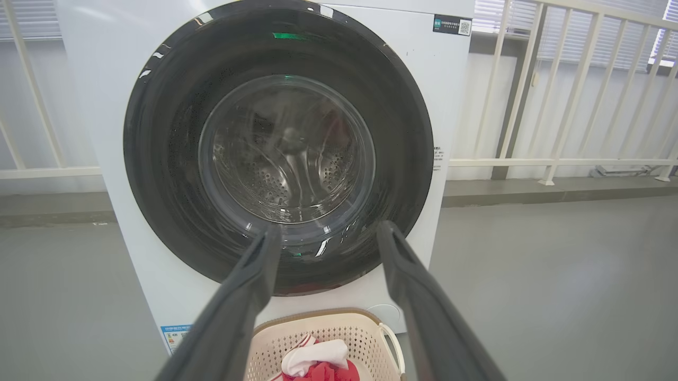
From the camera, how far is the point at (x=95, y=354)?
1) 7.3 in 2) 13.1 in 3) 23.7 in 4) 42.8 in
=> 3
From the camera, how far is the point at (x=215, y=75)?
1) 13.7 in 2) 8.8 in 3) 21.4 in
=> 1
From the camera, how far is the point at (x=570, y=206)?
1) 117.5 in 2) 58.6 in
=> 2
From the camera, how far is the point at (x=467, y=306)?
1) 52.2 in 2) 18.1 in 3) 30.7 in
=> 3
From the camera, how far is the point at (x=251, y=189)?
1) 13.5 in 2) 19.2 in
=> 2
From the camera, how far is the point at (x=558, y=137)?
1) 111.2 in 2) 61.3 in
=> 2
